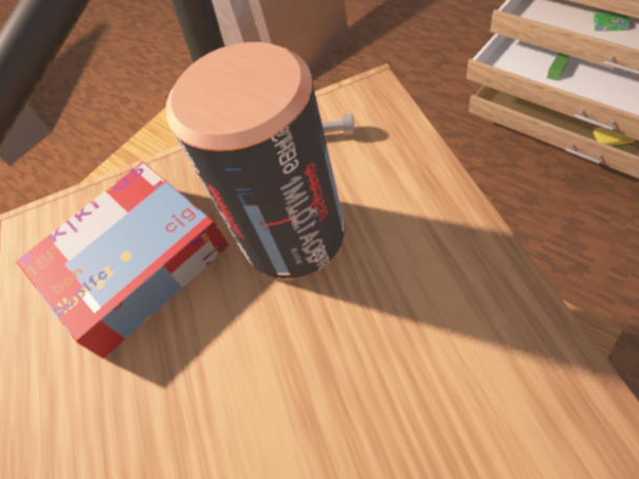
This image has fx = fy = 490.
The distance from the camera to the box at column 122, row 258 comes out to 29.1 centimeters.
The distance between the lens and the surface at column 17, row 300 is 32.4 centimeters.
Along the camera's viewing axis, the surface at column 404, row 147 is 33.8 centimeters out.
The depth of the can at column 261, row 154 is 20.4 centimeters.
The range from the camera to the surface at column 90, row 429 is 26.8 centimeters.
